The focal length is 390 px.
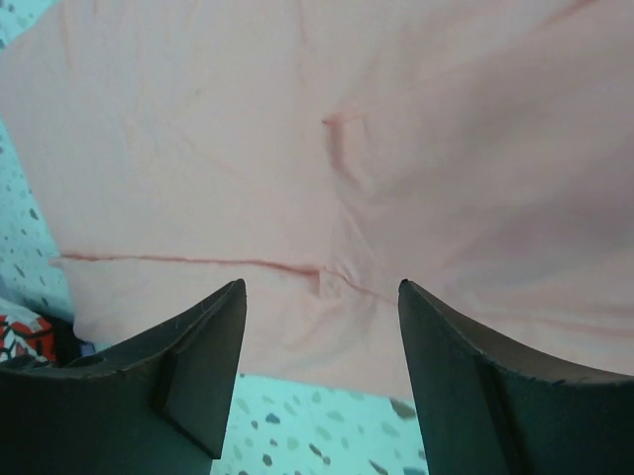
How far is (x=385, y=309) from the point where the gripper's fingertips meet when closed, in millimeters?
110

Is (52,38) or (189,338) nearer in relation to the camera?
(189,338)

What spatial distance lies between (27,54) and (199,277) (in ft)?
0.918

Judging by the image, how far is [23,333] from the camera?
18.99 inches

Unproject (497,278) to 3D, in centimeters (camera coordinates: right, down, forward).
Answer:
(9.2, 1.9, 20.7)

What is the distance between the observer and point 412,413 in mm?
267

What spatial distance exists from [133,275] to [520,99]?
37.6cm

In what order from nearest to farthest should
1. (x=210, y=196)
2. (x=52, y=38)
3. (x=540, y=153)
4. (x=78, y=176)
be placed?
(x=540, y=153) → (x=210, y=196) → (x=52, y=38) → (x=78, y=176)

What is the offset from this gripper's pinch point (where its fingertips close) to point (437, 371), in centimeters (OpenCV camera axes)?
(3.0, 1.5, -4.9)

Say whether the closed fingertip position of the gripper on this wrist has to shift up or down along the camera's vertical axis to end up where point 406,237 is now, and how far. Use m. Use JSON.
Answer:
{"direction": "up", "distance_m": 0.022}

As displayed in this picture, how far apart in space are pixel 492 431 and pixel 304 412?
0.286m

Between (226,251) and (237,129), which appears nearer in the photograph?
(237,129)

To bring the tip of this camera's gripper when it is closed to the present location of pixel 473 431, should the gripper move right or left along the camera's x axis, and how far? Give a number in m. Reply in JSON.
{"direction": "right", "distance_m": 0.031}

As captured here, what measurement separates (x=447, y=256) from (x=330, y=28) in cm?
14.1

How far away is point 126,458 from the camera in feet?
0.216

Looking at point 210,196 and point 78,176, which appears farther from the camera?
point 78,176

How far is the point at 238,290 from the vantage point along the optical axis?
0.449 feet

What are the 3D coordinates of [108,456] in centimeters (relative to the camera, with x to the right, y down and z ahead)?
(-3.4, 3.4, 6.1)

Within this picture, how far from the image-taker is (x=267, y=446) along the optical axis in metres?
0.374

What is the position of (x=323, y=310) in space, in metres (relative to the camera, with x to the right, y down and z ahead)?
(-0.001, 0.047, 0.277)

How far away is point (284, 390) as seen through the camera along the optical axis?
0.332 meters

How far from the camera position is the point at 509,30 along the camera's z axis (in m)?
0.169

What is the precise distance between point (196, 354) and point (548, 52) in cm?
18.1

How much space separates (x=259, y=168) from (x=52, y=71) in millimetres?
255

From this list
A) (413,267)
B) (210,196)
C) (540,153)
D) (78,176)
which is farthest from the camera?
(78,176)

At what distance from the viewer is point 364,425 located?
295 millimetres

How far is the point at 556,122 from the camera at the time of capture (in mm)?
171
